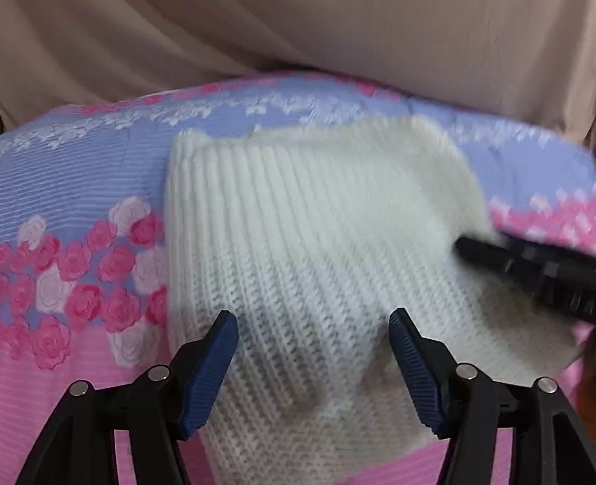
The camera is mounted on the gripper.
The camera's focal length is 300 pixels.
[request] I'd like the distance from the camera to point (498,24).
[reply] The camera is separated from point (498,24) by 265 mm.
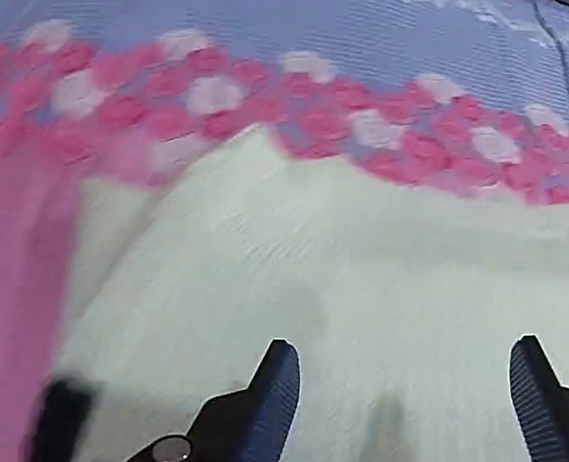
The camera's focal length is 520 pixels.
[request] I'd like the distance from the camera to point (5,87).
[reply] The camera is separated from point (5,87) by 292 mm.
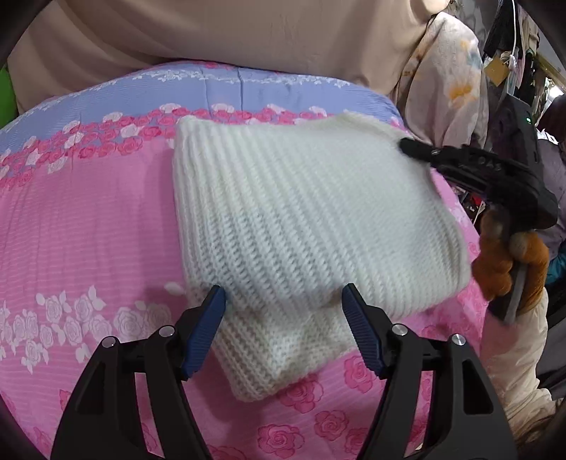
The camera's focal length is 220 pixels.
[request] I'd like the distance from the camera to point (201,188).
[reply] The camera is separated from point (201,188) by 141 mm.
